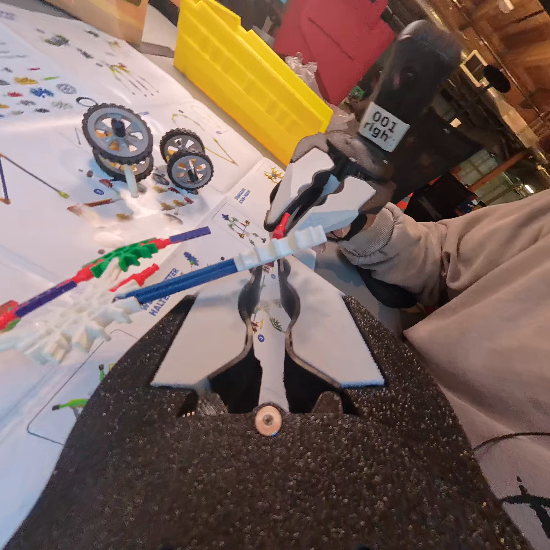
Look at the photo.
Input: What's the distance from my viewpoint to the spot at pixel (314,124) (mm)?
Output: 393 mm
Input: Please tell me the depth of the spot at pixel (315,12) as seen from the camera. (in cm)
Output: 73.2 cm
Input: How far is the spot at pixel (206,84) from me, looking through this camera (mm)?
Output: 411 mm
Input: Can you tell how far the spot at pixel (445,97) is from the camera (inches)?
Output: 181.7 in
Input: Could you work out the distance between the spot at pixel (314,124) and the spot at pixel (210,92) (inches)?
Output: 7.8 in
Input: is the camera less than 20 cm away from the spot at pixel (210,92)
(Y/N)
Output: N
